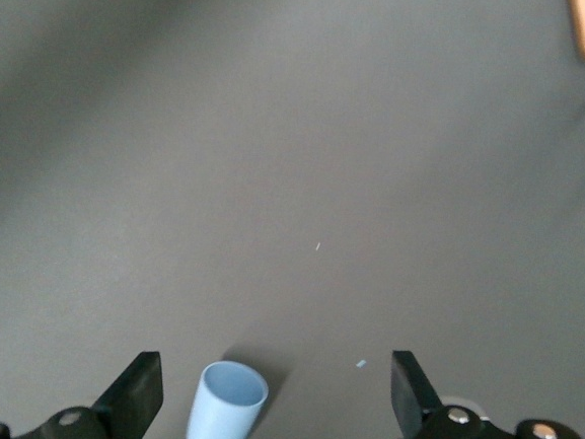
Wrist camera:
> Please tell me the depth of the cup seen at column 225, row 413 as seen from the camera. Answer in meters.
0.421 meters
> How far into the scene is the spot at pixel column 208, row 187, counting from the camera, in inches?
18.4 inches
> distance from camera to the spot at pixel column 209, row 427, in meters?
0.433 meters
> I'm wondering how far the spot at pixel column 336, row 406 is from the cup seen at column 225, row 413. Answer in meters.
0.152 meters
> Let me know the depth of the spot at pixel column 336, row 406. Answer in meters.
0.498 meters
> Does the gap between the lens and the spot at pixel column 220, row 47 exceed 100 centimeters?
no
